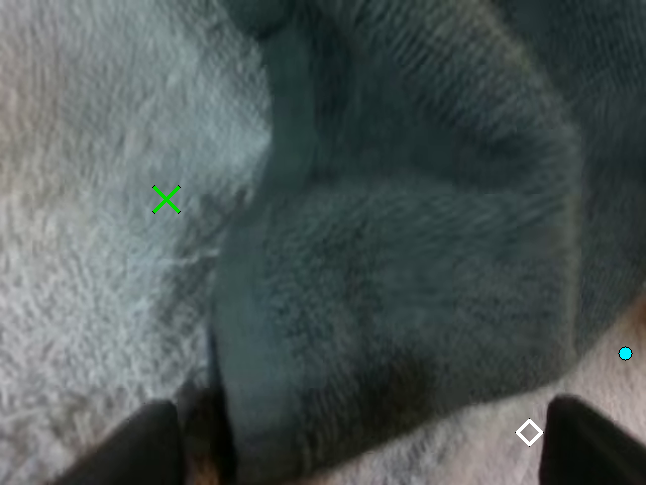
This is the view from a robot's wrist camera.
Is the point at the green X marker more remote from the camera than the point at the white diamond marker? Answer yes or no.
no
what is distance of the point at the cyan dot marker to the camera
177 millimeters
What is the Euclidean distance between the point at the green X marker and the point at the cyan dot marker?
135 millimeters
